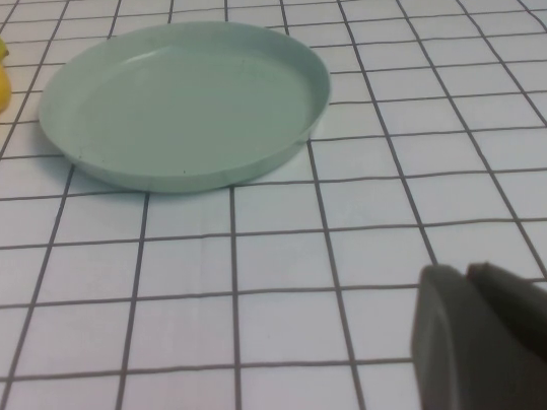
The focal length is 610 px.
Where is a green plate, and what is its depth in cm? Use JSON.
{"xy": [179, 107], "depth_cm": 41.2}
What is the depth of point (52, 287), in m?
0.30
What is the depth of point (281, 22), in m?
0.52
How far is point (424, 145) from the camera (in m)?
0.37
